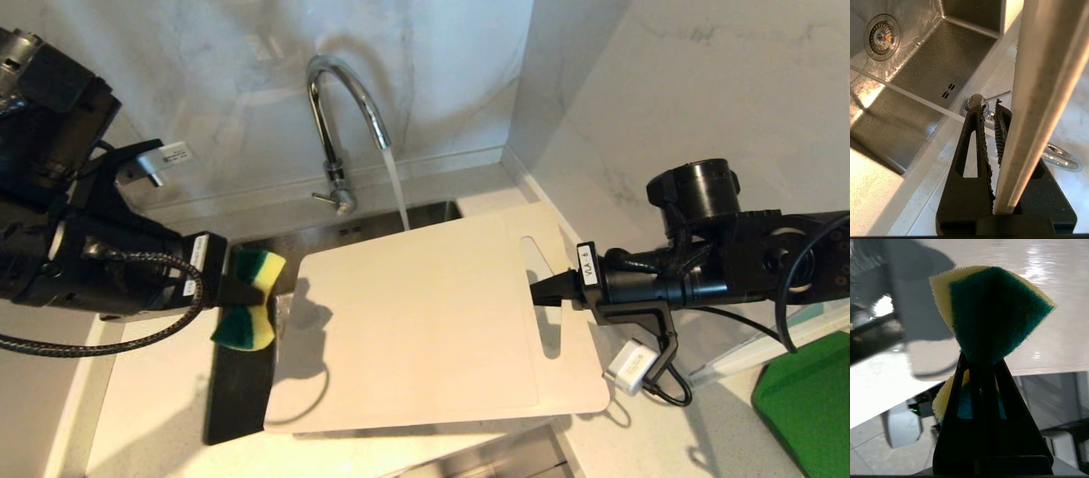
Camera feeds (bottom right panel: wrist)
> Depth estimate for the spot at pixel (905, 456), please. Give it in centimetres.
132.0 cm
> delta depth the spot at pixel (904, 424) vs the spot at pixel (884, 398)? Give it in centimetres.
67.1 cm
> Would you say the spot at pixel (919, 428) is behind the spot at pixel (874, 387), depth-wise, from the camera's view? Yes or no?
Yes
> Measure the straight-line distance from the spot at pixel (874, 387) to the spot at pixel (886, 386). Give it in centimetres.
1.9 cm
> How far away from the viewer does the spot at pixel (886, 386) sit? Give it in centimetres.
36.0 cm
